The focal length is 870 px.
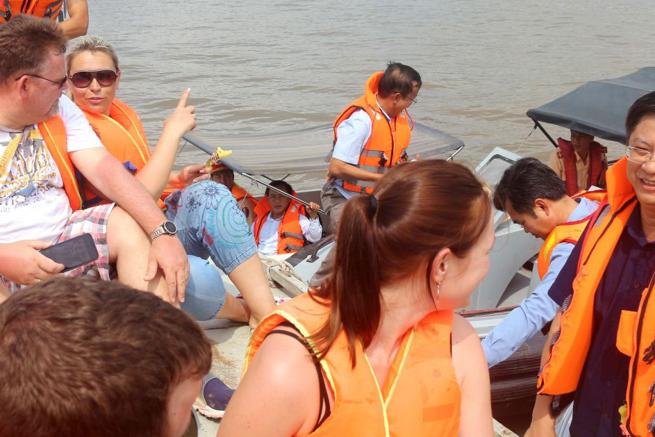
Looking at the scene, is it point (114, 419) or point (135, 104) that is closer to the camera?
point (114, 419)

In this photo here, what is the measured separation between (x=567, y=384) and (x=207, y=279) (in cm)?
135

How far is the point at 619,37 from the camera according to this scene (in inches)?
748

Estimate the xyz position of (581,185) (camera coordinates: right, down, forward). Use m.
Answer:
(2.01, -0.26, 6.95)

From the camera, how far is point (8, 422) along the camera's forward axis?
1035 mm

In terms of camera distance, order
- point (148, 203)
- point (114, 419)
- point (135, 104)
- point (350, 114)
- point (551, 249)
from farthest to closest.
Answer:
point (135, 104) > point (350, 114) > point (551, 249) > point (148, 203) > point (114, 419)

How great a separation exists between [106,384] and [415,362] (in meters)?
0.80

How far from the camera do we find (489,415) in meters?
1.84

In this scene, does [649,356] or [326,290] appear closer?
[326,290]

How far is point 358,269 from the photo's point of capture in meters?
1.63

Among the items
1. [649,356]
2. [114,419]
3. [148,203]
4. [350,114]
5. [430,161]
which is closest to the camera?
[114,419]

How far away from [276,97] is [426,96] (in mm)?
2551

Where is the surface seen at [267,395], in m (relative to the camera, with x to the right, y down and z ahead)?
(-0.11, 0.32, 1.54)

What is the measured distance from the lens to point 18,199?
114 inches

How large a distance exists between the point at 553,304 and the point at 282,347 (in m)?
1.85

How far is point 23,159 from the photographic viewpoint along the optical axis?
2888 millimetres

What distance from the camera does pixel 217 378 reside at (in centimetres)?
312

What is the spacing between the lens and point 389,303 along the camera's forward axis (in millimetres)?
1683

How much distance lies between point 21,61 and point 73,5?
2347 mm

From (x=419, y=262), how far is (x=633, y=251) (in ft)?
4.16

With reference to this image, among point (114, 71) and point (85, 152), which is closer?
point (85, 152)

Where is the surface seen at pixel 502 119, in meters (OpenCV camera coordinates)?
(2.73, -1.55, 13.69)

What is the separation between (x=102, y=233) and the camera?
115 inches
